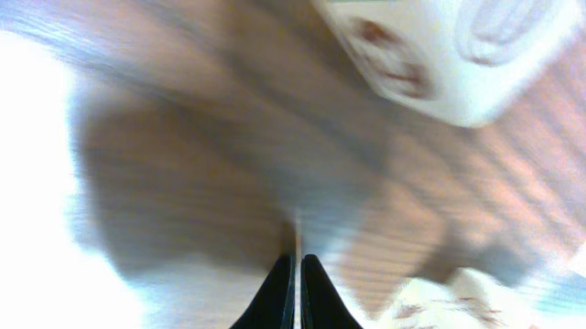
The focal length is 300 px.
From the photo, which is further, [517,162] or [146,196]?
[517,162]

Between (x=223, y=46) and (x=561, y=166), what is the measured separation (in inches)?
6.09

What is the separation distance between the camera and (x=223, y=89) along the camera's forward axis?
67mm

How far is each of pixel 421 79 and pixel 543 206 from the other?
0.132 metres

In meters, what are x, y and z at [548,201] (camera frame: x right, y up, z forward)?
(0.123, -0.018, 0.142)

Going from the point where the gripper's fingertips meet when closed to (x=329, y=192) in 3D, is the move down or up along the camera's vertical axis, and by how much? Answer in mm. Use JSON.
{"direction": "up", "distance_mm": 25}

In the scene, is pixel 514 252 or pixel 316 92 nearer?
pixel 316 92

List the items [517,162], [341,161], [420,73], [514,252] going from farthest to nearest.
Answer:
[514,252] → [517,162] → [341,161] → [420,73]

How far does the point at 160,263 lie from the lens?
81 millimetres

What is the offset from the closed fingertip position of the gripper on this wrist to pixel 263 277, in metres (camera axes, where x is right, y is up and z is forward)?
(-0.010, -0.003, 0.001)

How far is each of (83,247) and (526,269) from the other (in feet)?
0.683

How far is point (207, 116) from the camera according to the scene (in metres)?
0.068

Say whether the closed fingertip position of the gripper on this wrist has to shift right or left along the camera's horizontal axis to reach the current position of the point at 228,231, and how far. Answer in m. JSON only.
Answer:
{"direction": "left", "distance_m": 0.018}

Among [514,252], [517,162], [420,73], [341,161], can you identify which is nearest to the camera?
[420,73]

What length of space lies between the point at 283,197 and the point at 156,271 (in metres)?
0.040

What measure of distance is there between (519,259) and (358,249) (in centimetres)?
11.1

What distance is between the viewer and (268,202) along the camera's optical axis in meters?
0.085

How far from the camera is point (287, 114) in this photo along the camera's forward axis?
0.075 meters

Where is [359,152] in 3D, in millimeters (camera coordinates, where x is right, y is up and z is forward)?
(19, 4, 89)

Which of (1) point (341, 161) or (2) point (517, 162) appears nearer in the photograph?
(1) point (341, 161)

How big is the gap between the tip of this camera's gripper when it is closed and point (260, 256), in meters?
0.012

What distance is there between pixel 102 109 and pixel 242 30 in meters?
0.033

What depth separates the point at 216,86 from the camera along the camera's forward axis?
66mm

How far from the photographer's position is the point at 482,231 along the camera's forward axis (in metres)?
0.132

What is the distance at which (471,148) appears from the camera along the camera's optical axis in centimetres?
10.6

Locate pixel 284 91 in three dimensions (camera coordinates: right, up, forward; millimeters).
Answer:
(-3, 18, 73)

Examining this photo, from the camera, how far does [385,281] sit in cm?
12.1
